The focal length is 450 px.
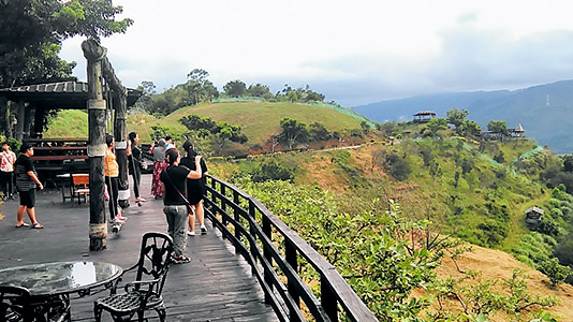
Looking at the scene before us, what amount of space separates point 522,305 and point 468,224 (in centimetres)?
1886

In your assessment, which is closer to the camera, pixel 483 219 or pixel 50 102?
pixel 50 102

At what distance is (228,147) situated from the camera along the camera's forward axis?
167 feet

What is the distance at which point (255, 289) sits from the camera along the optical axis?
16.0 ft

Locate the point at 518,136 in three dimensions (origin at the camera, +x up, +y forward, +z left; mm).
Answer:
(3594, 70412, -34991)

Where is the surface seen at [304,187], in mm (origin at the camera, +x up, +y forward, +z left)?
(-832, 14231, -548)

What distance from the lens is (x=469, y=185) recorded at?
47.9 metres

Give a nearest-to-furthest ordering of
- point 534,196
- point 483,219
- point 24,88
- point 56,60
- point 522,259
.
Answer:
point 24,88 → point 56,60 → point 522,259 → point 483,219 → point 534,196

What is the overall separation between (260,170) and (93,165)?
3594cm

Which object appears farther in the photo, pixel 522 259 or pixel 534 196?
pixel 534 196

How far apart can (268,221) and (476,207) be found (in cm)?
4079

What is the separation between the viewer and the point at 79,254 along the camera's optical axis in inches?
245

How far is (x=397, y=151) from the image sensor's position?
54028mm

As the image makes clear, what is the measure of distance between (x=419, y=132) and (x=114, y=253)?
211ft

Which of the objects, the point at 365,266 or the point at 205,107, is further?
the point at 205,107

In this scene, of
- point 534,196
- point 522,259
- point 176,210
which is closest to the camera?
point 176,210

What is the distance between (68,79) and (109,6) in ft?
10.7

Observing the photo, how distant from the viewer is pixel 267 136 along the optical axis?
5796 cm

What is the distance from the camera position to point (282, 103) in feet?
240

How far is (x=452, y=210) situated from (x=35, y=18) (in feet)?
119

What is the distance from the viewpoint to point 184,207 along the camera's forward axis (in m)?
5.55

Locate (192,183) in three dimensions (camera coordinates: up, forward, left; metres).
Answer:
(-0.32, 6.54, 1.38)

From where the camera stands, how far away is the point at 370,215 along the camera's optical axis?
6.93 meters
